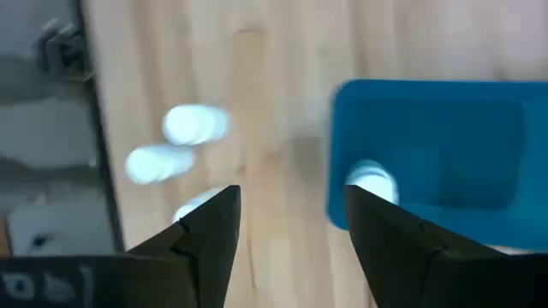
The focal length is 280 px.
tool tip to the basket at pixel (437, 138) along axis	163mm.
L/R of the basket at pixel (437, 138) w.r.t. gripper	Right.
